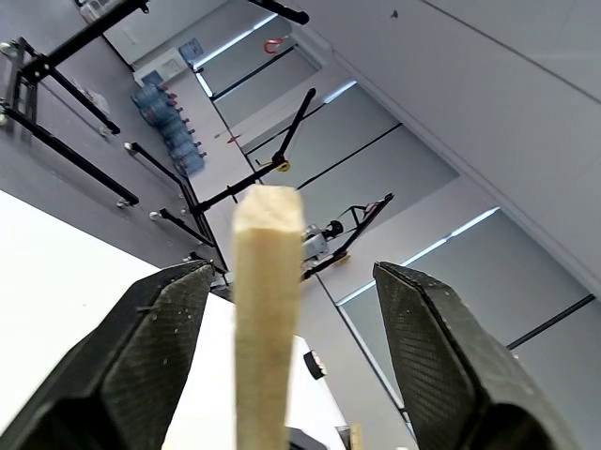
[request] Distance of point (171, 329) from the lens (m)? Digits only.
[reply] 0.069
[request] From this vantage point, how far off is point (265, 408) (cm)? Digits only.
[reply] 8.9
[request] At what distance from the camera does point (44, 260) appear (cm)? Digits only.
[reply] 33.5
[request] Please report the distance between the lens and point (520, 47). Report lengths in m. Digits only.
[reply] 1.696
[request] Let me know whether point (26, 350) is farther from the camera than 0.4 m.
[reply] nope
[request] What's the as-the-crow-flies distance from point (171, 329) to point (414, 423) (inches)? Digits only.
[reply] 2.5
